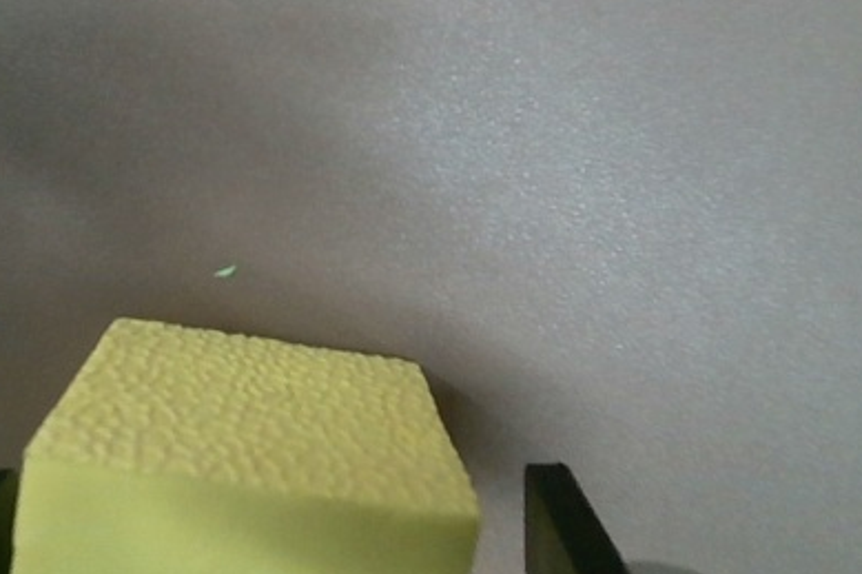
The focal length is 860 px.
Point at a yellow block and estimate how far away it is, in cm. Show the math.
Location: (249, 510)
Endpoints: (18, 507), (477, 507)
Apparent size = 477 − 18 = 459 px
Real size ≈ 5.8 cm
Depth = focal length × real size ÷ apparent size = 860 × 5.8 ÷ 459 = 10.9 cm
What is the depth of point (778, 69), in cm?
15.9
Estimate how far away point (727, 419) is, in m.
0.166
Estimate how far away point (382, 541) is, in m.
0.108
